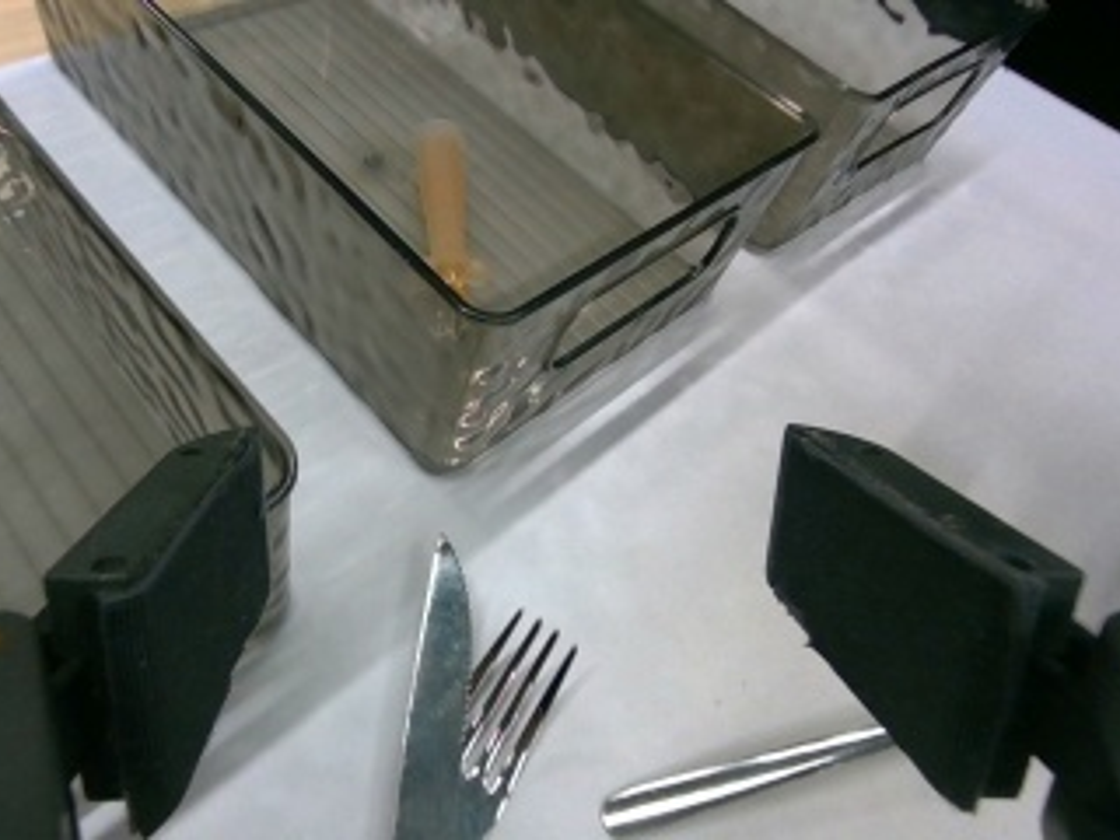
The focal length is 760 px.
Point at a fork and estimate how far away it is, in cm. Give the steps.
Position in the image: (509, 705)
Endpoints: (467, 710), (533, 741)
Apparent size = √((533 - 467)² + (741 - 710)²) = 73 px
Physical size ≈ 1.9 cm
Distance from the camera = focal length × physical size / apparent size = 760 × 1.9 / 73 = 19.8 cm
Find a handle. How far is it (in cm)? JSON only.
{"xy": [645, 806], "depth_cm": 19.4}
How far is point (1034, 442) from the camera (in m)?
0.289
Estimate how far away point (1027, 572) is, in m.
0.065
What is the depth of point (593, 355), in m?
0.246
